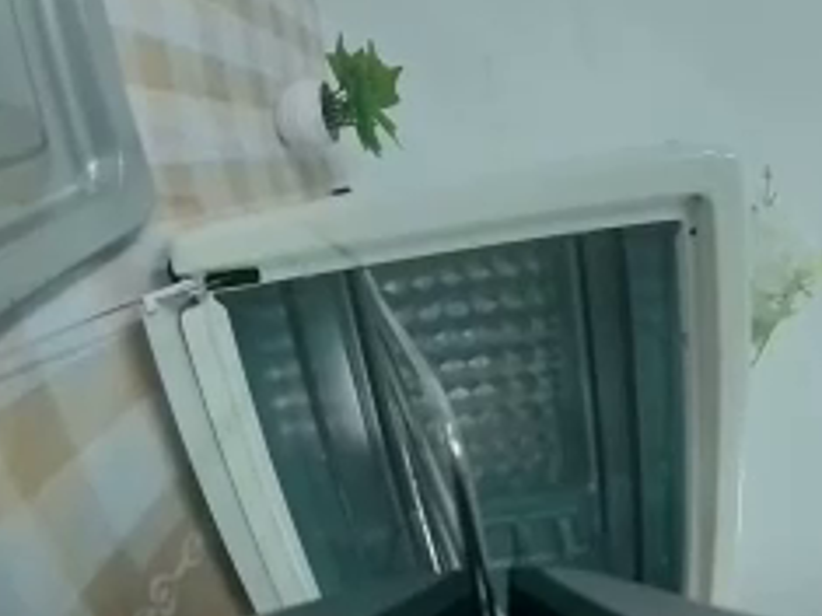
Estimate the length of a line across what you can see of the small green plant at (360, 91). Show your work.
True size ≈ 7.6 cm
Opposite edges: (358, 140), (363, 46)
Size in the image = √((363 − 358)² + (140 − 46)²) = 94 px
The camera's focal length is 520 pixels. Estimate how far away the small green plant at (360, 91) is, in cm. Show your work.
Distance from the camera = focal length × true size / size in the image = 520 × 7.6 / 94 = 42.0 cm
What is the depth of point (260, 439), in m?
0.245
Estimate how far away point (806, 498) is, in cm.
69.7
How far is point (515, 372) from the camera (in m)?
0.481
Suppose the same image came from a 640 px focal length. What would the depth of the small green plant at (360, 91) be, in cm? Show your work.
Distance from the camera = focal length × true size / size in the image = 640 × 7.6 / 94 = 51.7 cm
